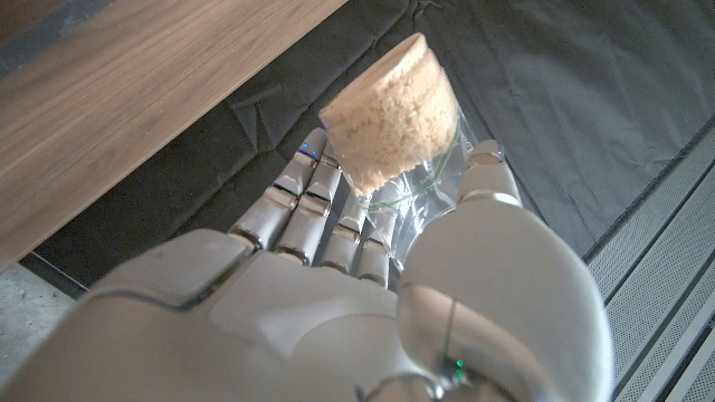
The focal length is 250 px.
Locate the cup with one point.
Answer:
(393, 116)

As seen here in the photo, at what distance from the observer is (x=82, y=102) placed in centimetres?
22.9

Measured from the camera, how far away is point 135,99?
10.84 inches

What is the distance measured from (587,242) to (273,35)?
2.938 feet

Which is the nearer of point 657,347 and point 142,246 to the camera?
point 142,246

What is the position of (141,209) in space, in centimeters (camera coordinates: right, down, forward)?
(-38.6, -0.1, 43.5)

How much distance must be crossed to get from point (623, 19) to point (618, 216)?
480 mm

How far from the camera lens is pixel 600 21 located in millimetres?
622

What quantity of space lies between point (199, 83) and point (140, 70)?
9.6 cm

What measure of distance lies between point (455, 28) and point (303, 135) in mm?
391

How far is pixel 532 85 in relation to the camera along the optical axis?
59.6cm

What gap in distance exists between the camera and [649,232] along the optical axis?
3.619ft

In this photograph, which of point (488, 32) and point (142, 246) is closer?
point (142, 246)

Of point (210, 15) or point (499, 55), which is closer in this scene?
point (210, 15)

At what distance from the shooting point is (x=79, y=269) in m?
0.42

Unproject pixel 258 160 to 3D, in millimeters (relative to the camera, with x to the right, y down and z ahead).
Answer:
(-197, -87, 473)

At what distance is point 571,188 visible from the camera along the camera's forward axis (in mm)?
663

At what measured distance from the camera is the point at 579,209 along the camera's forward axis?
2.222ft
